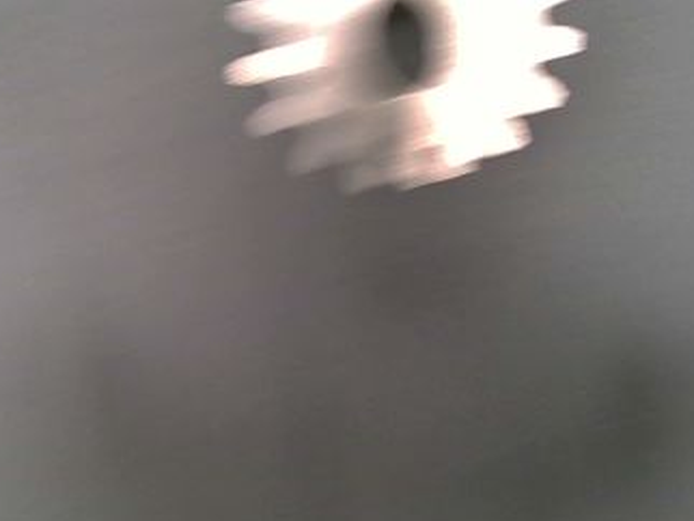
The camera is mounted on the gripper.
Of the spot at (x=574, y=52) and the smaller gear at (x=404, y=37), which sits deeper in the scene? The spot at (x=574, y=52) is farther.
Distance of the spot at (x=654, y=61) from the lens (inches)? About 6.0 inches.
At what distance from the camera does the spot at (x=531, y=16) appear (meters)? Its depth is about 0.123 meters.
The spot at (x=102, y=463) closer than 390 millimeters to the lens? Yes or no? Yes.
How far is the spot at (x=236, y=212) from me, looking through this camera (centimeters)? Roughly 15.7 centimeters from the viewpoint.
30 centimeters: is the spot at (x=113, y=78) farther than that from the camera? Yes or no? No.
